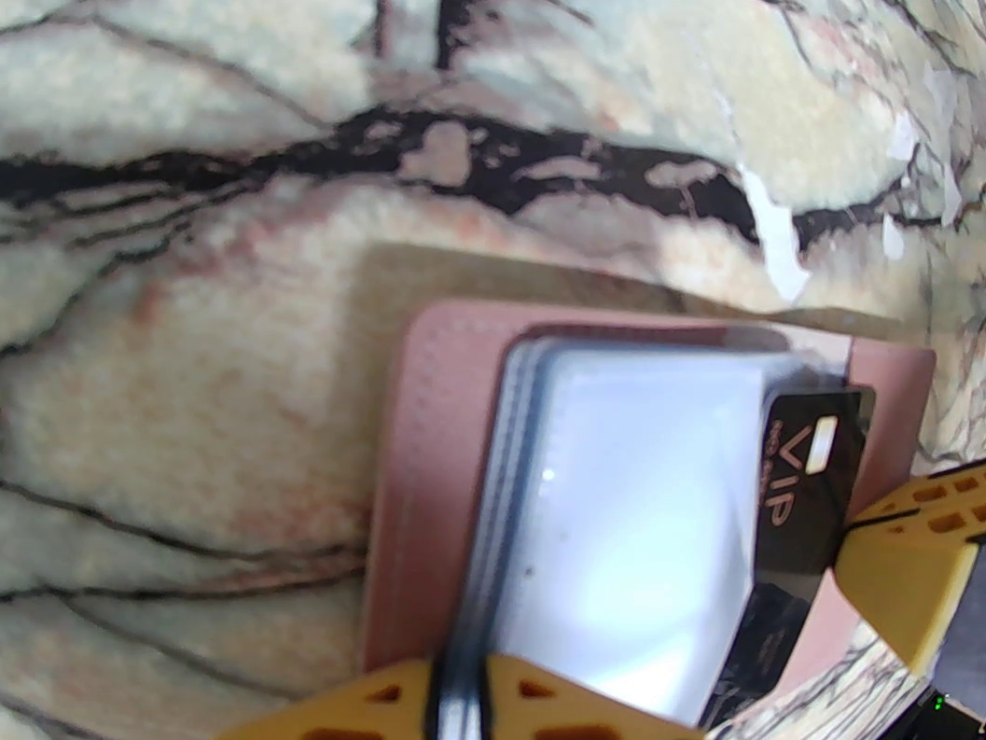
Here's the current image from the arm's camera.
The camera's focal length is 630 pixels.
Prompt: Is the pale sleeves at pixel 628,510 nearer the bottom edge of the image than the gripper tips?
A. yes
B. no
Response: B

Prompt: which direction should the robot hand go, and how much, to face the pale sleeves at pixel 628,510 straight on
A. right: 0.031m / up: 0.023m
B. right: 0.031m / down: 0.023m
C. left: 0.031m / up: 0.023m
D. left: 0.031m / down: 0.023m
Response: A

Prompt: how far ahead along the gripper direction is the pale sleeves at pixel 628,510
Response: 0.008m

